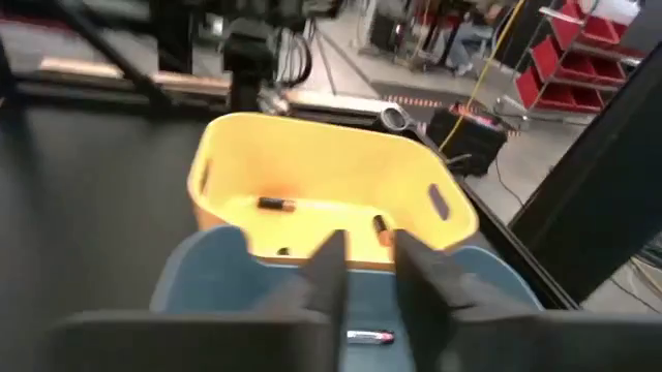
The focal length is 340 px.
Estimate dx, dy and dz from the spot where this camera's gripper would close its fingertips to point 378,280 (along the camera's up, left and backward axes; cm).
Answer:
(-6.8, -3.1, -20.7)

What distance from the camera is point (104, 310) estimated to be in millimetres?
298

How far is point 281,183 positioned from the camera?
18.23 inches

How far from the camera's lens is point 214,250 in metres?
0.250

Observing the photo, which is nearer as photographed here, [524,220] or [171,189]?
[171,189]

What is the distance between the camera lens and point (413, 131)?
723 millimetres

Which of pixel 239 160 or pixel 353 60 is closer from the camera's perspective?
pixel 239 160

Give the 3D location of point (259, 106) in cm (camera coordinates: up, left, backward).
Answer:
(14.9, 13.7, -62.0)

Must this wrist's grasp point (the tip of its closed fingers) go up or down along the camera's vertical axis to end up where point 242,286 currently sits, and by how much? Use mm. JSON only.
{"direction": "down", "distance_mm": 66}

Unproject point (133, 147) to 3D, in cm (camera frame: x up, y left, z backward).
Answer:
(5.9, 29.0, -48.6)

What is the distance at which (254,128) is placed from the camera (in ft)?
1.348

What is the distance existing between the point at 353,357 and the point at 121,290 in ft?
0.751

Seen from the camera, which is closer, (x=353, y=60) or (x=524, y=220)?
(x=524, y=220)

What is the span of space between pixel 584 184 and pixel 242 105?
1195mm

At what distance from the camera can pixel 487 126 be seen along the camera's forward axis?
7.912ft

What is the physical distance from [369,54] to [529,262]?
4.417 metres

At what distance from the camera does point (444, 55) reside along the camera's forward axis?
15.788 feet

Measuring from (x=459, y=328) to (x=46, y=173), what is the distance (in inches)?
20.06

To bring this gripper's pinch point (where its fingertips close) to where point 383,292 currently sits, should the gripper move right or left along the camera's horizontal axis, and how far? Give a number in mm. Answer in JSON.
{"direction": "right", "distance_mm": 37}

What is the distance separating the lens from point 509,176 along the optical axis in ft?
9.052

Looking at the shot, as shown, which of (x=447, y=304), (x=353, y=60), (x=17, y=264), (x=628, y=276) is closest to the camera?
(x=447, y=304)

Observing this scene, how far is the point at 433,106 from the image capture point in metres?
3.503

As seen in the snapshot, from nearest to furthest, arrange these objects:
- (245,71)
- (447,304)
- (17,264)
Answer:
(447,304) < (17,264) < (245,71)

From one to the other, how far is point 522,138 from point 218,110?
3.725m

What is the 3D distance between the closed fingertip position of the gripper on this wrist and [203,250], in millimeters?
169

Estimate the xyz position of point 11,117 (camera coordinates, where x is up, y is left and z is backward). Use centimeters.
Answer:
(9.9, 45.2, -46.8)

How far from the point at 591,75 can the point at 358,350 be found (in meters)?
4.740
